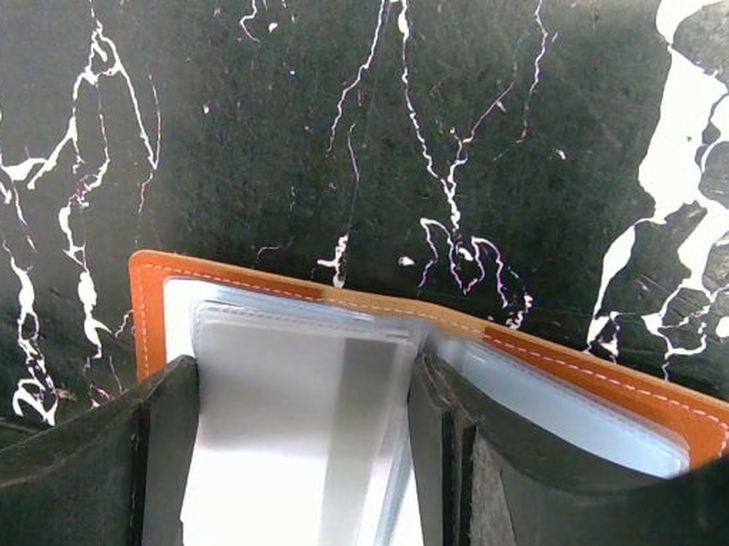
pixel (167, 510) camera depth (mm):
105
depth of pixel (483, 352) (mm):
134
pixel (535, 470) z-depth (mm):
70
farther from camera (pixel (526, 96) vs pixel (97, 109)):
pixel (97, 109)
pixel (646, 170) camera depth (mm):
119
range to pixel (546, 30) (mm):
117
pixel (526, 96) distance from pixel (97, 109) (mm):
122
